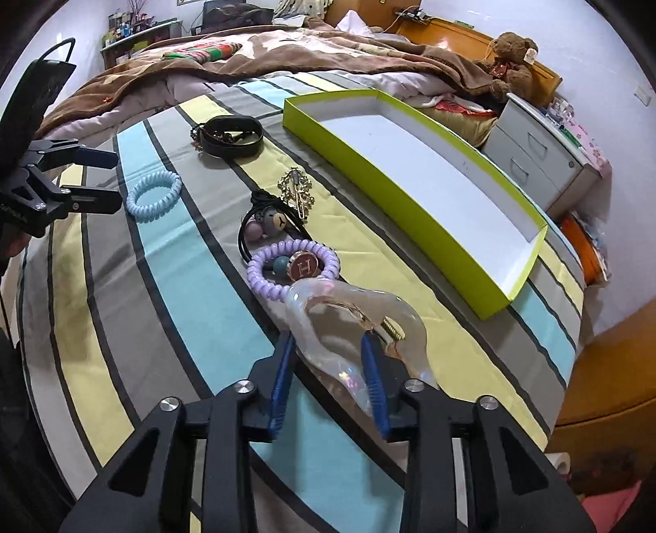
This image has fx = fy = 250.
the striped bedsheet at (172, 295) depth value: 5 in
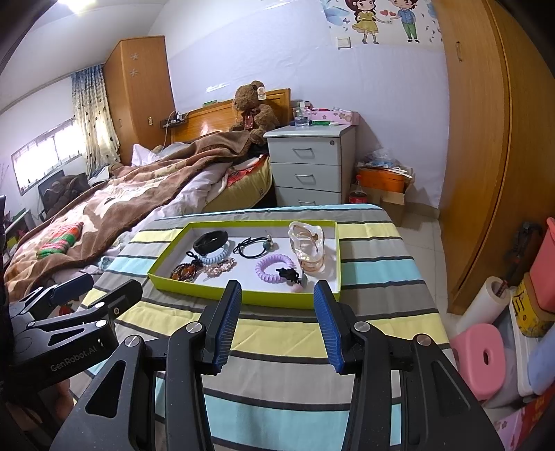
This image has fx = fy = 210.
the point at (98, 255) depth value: 20 in
